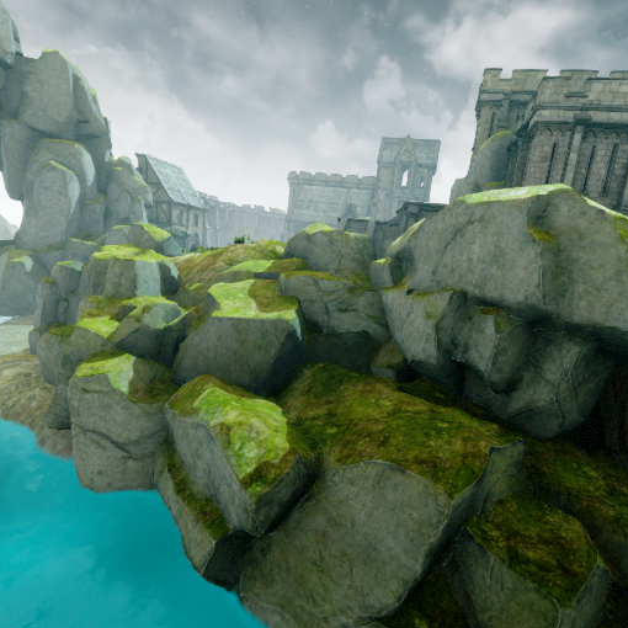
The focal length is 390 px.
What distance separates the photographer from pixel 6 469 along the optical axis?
1677 cm

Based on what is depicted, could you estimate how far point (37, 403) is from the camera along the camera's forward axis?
18850mm

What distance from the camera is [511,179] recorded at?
84.0ft

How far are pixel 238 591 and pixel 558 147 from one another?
24.4 meters

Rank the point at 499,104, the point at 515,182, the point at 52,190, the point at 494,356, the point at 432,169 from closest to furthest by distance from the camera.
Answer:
the point at 494,356 < the point at 515,182 < the point at 499,104 < the point at 52,190 < the point at 432,169

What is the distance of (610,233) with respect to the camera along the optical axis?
8852 mm

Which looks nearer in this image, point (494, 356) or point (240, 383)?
point (494, 356)

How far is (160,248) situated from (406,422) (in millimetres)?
22654

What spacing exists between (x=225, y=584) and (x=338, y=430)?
4.80 metres

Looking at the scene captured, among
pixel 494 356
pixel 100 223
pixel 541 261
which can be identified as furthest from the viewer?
pixel 100 223

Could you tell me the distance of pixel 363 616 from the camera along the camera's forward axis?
7681 millimetres

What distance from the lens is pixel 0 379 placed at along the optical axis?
826 inches

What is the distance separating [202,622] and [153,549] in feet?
12.0

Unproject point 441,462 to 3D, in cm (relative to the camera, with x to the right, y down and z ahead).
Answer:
(279, 325, 816)

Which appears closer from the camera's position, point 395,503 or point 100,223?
point 395,503

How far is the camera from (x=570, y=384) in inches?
366

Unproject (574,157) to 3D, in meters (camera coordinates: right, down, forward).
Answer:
(13.63, -8.13, 20.24)

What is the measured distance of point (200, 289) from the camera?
63.6ft

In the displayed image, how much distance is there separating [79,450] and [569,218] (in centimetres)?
1652

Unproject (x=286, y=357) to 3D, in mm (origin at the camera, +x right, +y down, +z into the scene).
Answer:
(-952, 1621, 14227)

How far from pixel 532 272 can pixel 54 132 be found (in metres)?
49.4

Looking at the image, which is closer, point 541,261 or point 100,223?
point 541,261

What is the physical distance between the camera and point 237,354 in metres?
14.1
